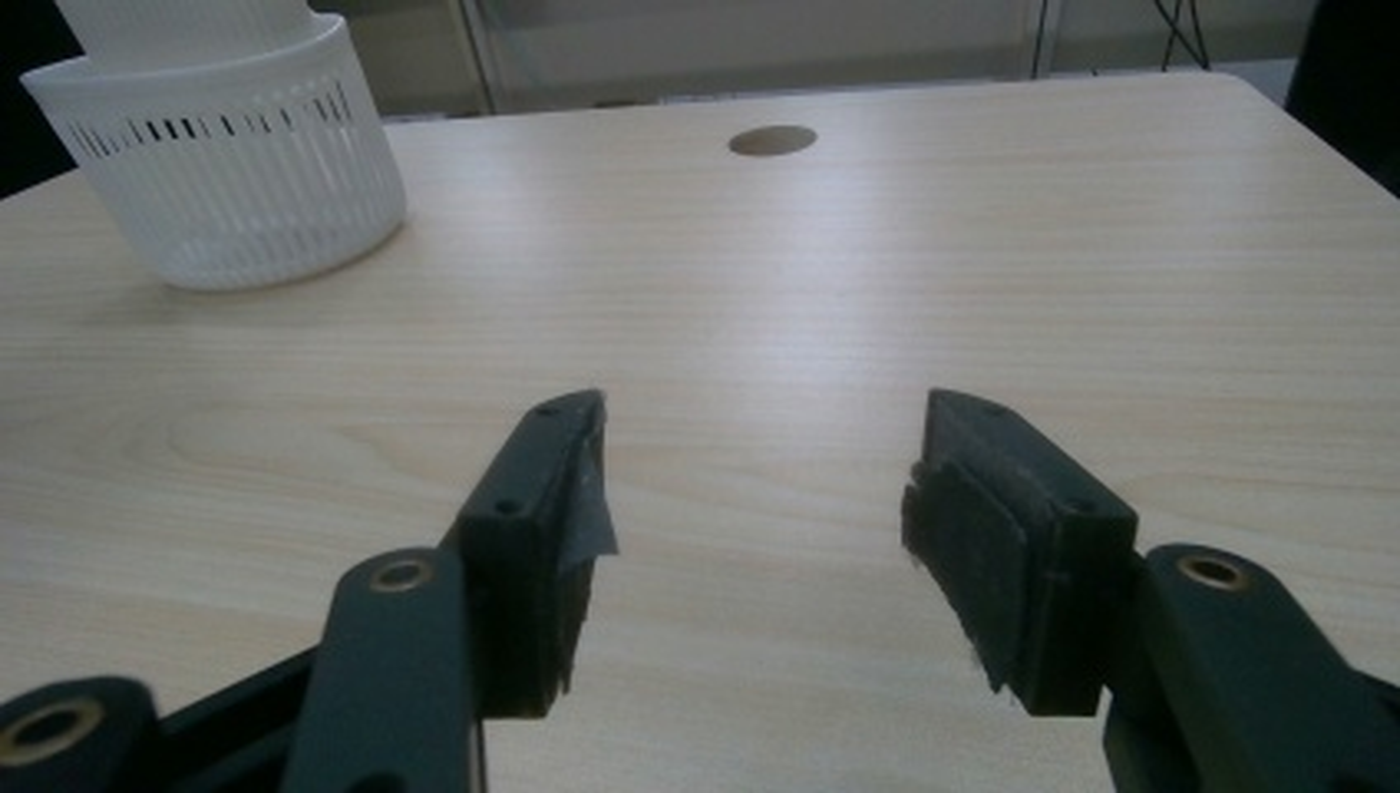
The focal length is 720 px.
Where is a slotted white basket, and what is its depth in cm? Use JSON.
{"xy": [212, 156], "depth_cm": 29.9}
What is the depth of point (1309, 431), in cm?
19.4
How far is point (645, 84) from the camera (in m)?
1.64
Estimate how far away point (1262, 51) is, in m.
1.35
